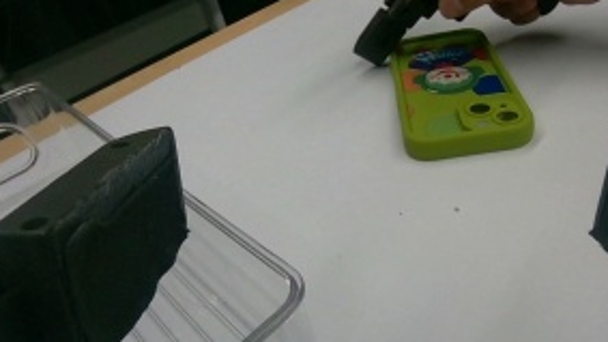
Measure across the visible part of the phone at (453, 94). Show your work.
Physical size: about 7.5 cm
Endpoints: (399, 105), (515, 82)
Apparent size = sqrt((515 - 399)^2 + (105 - 82)^2) = 118 px
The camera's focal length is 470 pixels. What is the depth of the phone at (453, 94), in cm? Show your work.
Distance from the camera = focal length * physical size / apparent size = 470 * 7.5 / 118 = 29.9 cm
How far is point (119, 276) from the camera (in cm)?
7.3
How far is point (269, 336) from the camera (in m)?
0.11
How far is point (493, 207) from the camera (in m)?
0.23
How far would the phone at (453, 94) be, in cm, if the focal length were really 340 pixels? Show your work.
Distance from the camera = focal length * physical size / apparent size = 340 * 7.5 / 118 = 21.6 cm
